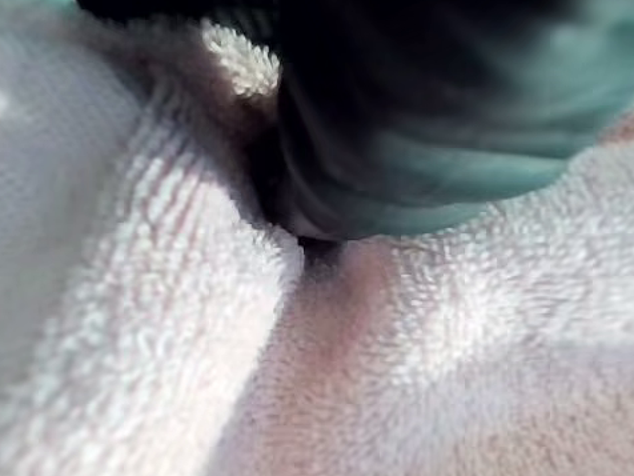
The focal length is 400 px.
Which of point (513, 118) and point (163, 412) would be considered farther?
point (163, 412)

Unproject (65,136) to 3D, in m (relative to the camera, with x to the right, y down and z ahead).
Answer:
(-0.057, -0.023, 0.089)

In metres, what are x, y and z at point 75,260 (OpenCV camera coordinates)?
(-0.050, 0.005, 0.082)

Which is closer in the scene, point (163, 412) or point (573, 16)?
point (573, 16)

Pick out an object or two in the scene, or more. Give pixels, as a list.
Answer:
- towel [469, 332]

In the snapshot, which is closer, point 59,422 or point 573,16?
point 573,16

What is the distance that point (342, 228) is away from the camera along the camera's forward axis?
74 mm

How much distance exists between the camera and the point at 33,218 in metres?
0.09

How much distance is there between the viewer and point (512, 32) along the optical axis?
0.05 metres

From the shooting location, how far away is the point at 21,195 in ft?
0.31

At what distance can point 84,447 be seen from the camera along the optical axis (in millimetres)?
72

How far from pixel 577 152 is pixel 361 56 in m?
0.04

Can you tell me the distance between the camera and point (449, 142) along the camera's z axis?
0.06 meters

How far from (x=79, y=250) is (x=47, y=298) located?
1.1 cm

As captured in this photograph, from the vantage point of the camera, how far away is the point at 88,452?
73 millimetres

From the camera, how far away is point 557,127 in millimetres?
61
